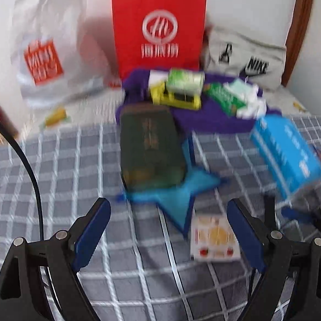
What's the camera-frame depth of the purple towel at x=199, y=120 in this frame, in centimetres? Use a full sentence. The purple towel at x=199, y=120 is at a depth of 28.9 cm.
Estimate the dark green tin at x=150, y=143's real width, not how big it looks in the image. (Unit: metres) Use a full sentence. The dark green tin at x=150, y=143 has a width of 0.078 m.
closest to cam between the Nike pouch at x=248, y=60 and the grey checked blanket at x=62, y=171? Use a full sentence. Between the Nike pouch at x=248, y=60 and the grey checked blanket at x=62, y=171, the one more in the foreground is the grey checked blanket.
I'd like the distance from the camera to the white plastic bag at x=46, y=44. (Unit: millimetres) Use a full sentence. The white plastic bag at x=46, y=44 sits 211 mm from the camera.
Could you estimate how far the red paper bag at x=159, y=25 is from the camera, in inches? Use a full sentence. From the viewpoint of this photo, the red paper bag at x=159, y=25 is 12.5 in away.
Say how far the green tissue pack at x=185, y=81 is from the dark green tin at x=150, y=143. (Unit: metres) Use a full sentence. A string stretched from the green tissue pack at x=185, y=81 to the dark green tin at x=150, y=143 would measure 0.180 m.
